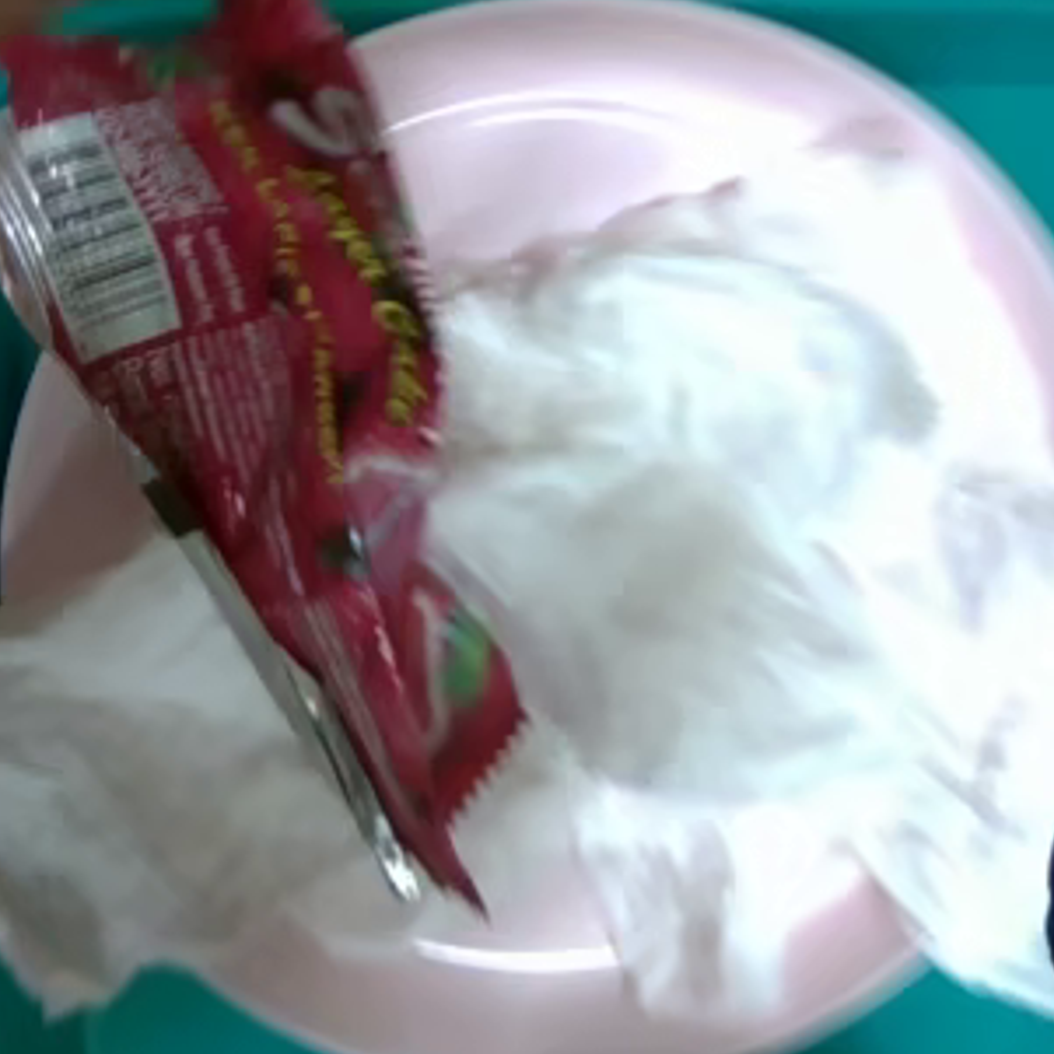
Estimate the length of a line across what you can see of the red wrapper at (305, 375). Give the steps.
Real span ≈ 12.2 cm
Endpoints: (100, 40), (519, 724)
Span in the image = √((519 − 100)² + (724 − 40)²) = 802 px
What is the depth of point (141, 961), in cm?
17.4
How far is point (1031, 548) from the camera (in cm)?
19.6
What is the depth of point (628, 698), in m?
0.19
